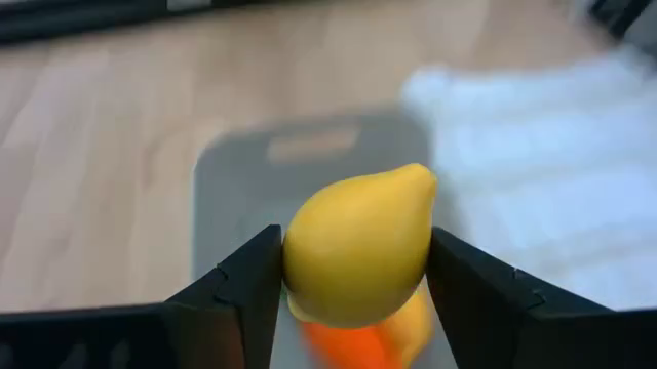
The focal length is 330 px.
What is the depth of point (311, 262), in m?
0.080
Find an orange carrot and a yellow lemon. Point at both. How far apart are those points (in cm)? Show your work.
Orange carrot: pixel (352, 349), depth: about 16.9 cm
Yellow lemon: pixel (359, 231), depth: about 7.6 cm
Offset in the image plane: about 7.3 cm
Depth offset = 16.9 - 7.6 = 9.3 cm
Straight-line distance = sqrt(offset in the image plane^2 + depth offset^2) = sqrt(7.3^2 + 9.3^2) = 11.8 cm
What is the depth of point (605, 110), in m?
0.277
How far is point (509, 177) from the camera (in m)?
0.241
